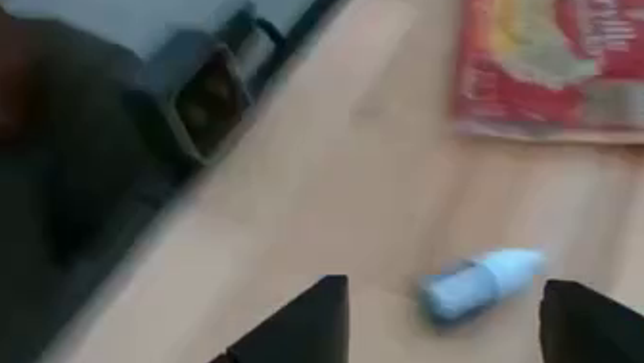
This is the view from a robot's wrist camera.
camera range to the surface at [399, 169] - 28.4 cm.
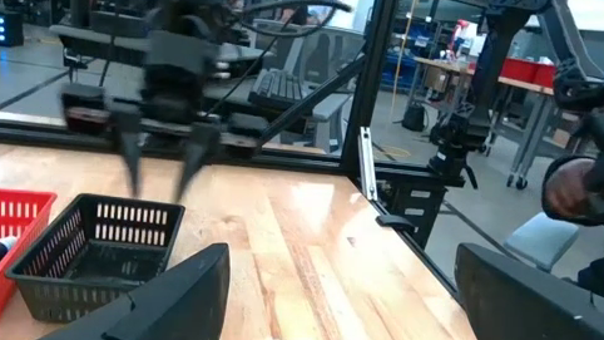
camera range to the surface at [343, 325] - 39.1 cm.
